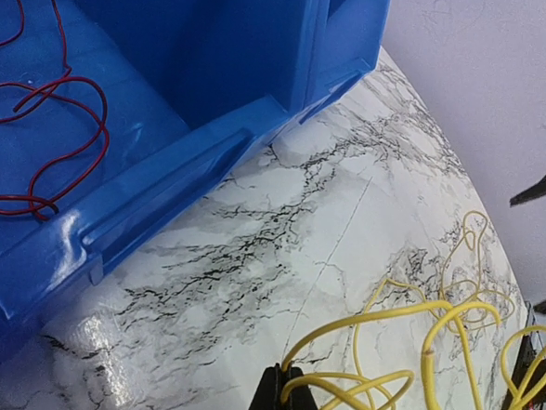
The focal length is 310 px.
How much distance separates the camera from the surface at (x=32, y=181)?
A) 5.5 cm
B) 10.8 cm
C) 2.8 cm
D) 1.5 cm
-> B
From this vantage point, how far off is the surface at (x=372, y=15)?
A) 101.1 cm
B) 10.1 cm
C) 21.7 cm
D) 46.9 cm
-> C
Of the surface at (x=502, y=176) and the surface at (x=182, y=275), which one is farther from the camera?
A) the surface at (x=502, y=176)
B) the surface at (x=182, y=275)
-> A
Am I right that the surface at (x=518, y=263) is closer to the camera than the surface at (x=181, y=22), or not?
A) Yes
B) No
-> B
